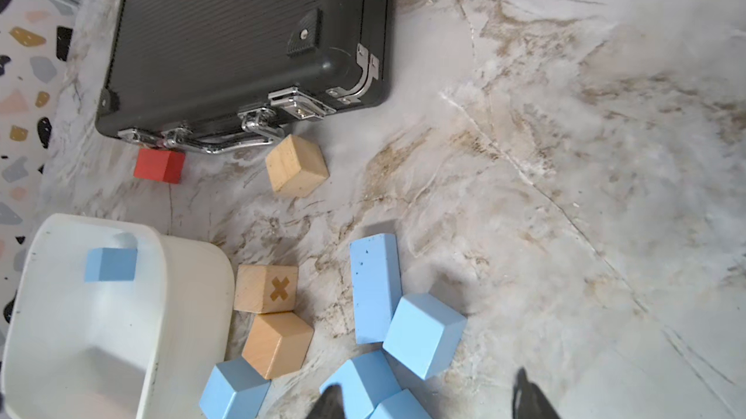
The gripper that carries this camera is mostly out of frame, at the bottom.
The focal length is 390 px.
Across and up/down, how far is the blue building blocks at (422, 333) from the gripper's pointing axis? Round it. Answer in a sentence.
It's 1 cm to the left and 7 cm down.
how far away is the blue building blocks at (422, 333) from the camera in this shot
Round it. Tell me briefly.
Maybe 21 cm.
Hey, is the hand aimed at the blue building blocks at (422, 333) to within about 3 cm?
no
